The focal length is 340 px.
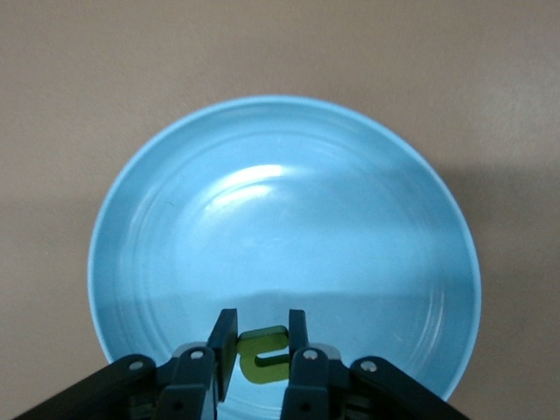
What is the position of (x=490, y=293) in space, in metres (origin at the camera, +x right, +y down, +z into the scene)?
(0.113, 0.043, 0.183)

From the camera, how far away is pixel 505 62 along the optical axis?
167 millimetres

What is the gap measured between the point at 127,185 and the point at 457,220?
0.162 m

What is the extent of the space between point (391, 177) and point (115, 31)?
0.171 metres

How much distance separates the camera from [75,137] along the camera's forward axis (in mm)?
199

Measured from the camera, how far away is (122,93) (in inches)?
7.56

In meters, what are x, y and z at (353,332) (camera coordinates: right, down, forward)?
(0.039, 0.067, 0.190)

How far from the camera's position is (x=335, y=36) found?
17.5 cm

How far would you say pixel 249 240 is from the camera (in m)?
0.190

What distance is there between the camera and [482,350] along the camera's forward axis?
18.7 cm

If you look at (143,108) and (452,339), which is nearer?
(452,339)

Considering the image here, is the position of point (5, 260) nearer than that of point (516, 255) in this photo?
No

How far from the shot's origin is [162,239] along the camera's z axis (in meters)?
0.193

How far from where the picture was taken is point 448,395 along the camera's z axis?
16.4 centimetres

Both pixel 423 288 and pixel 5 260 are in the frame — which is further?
pixel 5 260

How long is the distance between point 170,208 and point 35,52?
0.121 m

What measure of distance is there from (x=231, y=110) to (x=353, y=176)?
69 mm
